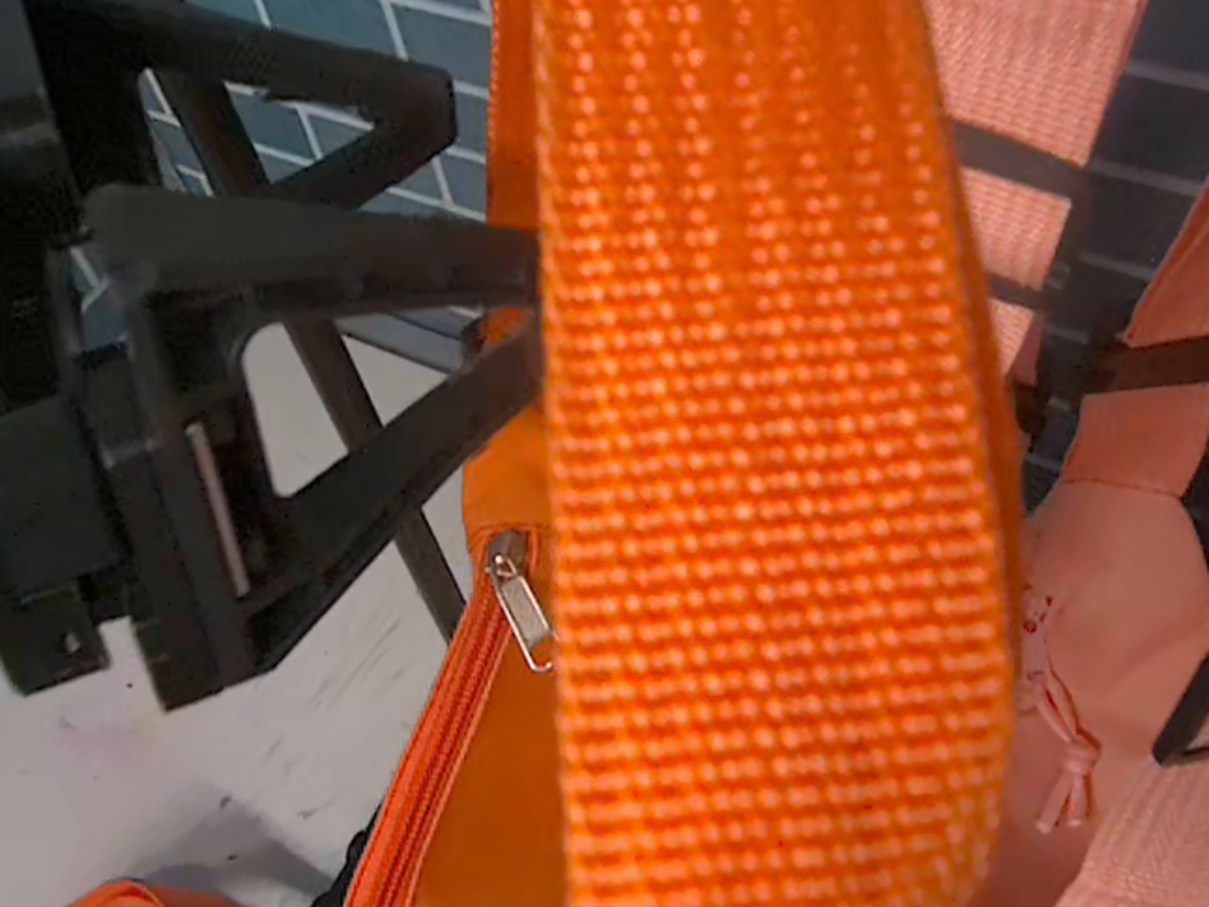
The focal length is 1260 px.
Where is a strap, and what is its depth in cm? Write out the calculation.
Location: (786, 447)
Endpoints: (549, 378), (990, 348)
Span in the image = √((990 − 549)² + (378 − 348)²) = 442 px
True span ≈ 2.8 cm
Depth = focal length × true span ÷ span in the image = 1260 × 2.8 ÷ 442 = 8.0 cm
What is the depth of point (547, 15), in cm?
8.0
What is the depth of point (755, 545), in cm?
7.5
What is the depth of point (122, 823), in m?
0.608
